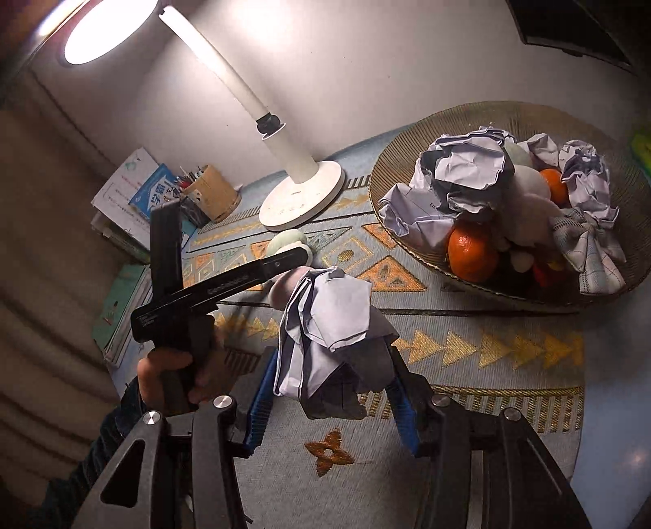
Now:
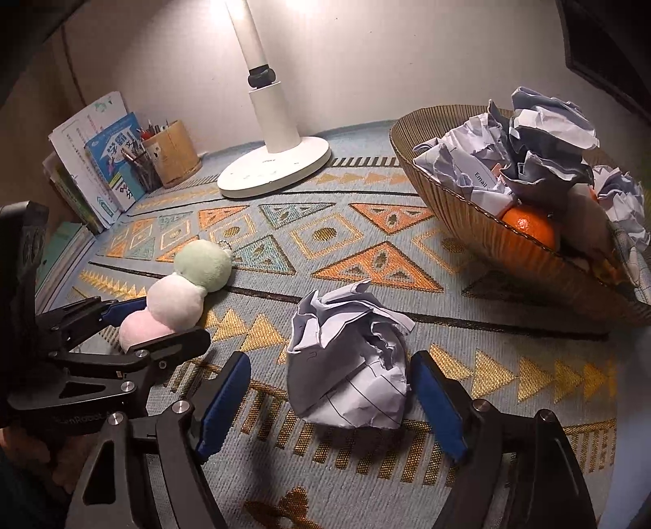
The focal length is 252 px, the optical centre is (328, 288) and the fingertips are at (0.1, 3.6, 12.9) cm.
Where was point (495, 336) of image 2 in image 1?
[464, 320]
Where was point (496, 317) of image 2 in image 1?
[466, 305]
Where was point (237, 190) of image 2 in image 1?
[277, 225]
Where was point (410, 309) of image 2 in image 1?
[402, 306]
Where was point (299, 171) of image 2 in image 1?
[321, 201]
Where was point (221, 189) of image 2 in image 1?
[264, 225]
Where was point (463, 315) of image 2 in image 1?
[440, 306]
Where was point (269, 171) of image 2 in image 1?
[298, 204]
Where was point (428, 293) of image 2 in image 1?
[416, 292]
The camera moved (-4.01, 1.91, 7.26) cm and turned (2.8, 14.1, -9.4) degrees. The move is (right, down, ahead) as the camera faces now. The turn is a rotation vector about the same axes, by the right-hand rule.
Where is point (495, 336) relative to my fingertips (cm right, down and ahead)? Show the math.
In image 1: (464, 320)
Lens distortion: too large to triangulate
Estimated depth ≈ 11.6 cm
Right of the camera ≈ 9.3 cm
Down from the camera ≈ 2.7 cm
Offset = (right, down, depth) − fingertips = (9.3, 2.7, 11.6) − (0.1, 3.6, 12.9) = (9.2, -0.9, -1.3) cm
Between the fingers? no
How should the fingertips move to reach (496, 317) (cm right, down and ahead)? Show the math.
In image 1: (466, 305)
Lens distortion: too large to triangulate
Estimated depth ≈ 12.3 cm
Right of the camera ≈ 9.8 cm
Down from the camera ≈ 1.7 cm
Offset = (right, down, depth) − fingertips = (9.8, 1.7, 12.3) − (0.1, 3.6, 12.9) = (9.7, -1.9, -0.6) cm
Between the fingers? no
